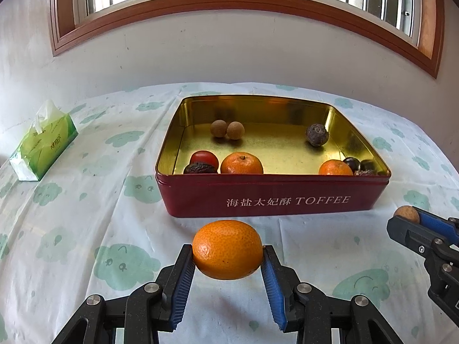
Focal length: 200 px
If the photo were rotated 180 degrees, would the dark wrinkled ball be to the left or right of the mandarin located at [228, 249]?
Left.

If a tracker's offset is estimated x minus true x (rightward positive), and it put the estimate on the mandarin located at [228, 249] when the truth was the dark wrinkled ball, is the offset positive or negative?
Negative.

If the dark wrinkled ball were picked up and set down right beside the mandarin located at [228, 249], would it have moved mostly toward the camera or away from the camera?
Toward the camera.

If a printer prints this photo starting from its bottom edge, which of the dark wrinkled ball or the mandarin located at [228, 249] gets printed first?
The mandarin.

